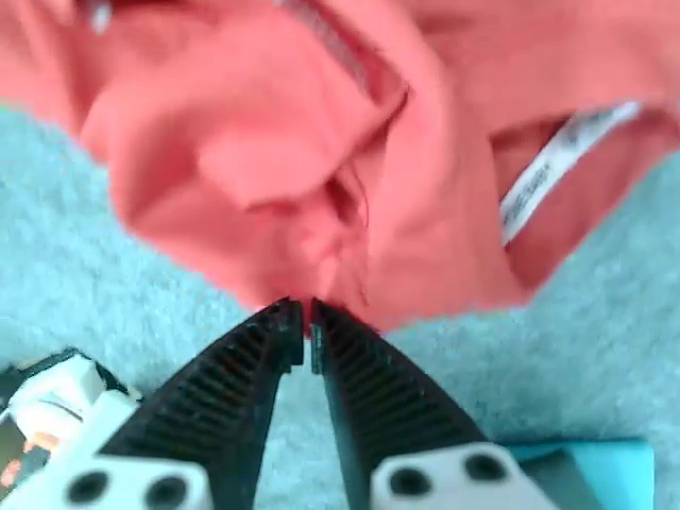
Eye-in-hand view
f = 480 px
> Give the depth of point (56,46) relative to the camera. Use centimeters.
14.6 cm
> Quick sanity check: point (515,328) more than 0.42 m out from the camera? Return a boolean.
false
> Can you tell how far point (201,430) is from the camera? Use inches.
3.4 in
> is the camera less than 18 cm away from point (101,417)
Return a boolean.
false
